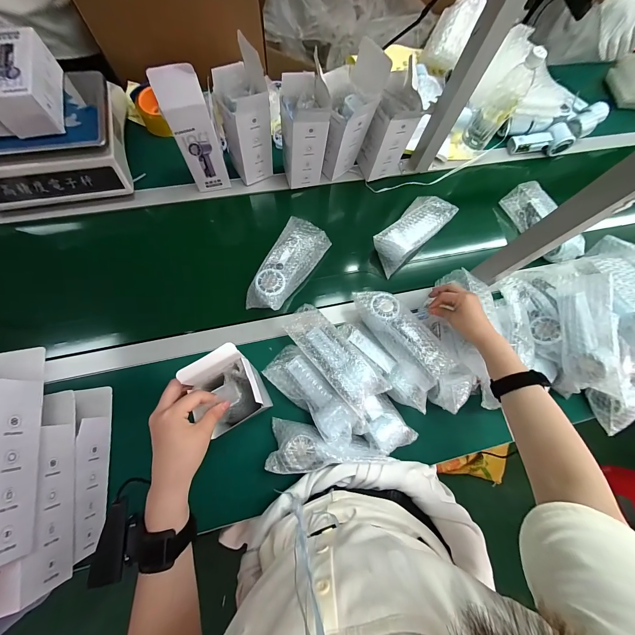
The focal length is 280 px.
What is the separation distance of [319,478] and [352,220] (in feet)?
2.17

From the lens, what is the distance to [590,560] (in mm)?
194

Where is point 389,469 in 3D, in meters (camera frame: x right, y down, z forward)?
(0.115, 0.245, 0.452)

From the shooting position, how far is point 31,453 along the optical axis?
0.34m

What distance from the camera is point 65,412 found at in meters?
0.42

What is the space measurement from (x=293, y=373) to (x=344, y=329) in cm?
13.2

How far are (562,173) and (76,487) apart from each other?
142.9 centimetres

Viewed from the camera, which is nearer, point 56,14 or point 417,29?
point 56,14

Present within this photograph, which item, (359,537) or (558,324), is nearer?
(359,537)

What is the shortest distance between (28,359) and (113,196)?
37.7 centimetres

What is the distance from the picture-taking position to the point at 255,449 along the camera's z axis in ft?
1.68

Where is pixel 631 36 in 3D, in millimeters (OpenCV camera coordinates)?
(749, -670, 672)

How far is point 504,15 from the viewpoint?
419 mm

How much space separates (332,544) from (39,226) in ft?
2.75

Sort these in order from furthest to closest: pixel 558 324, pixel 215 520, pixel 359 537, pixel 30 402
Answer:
pixel 558 324, pixel 215 520, pixel 30 402, pixel 359 537

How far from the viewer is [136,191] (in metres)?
0.61

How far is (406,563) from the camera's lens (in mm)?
227

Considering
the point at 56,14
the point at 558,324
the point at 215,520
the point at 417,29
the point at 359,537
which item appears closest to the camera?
the point at 359,537

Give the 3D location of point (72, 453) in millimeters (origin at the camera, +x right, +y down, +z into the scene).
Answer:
(-358, 199, 412)

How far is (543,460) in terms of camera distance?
0.33 m

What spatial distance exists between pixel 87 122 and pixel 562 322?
945 millimetres

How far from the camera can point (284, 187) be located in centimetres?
66.0

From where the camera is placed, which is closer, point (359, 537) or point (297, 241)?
point (359, 537)
